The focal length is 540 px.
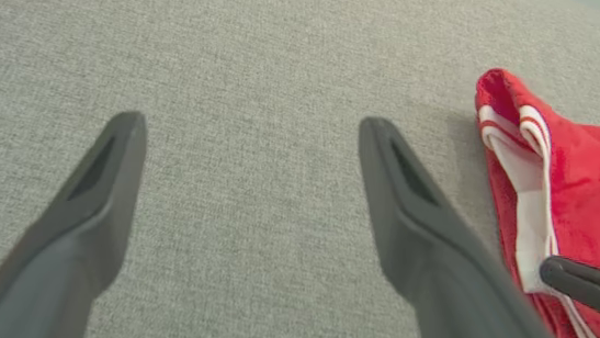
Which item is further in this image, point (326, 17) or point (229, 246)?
point (326, 17)

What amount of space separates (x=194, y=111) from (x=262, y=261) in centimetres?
7.4

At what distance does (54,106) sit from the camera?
21.3 centimetres

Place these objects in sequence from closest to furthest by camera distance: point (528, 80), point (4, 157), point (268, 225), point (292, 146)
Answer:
point (4, 157)
point (268, 225)
point (292, 146)
point (528, 80)

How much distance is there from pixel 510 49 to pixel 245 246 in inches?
10.22

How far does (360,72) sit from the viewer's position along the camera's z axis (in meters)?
0.299

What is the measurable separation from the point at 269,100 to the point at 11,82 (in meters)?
0.118

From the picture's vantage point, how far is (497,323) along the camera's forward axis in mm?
72

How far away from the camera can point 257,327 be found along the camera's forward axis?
0.667ft

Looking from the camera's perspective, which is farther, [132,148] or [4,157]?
[4,157]

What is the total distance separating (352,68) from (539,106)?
0.308 feet

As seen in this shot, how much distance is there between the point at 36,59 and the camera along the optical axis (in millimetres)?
222

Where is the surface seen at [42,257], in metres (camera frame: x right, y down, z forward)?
(-0.035, 0.012, 0.071)

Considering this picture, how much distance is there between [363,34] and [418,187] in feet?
0.819

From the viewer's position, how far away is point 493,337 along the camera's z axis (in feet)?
0.232

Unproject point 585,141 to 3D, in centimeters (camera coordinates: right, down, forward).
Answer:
(13.4, -1.4, 27.0)

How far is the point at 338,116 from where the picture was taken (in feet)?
0.896

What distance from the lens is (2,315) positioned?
0.063 m

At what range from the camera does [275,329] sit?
20.6cm

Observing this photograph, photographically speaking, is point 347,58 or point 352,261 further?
point 347,58

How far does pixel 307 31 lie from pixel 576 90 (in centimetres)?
19.7

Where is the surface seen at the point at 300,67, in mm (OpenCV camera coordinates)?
(0, -55, 284)

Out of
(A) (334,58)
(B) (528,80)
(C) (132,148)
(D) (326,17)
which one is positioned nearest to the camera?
(C) (132,148)
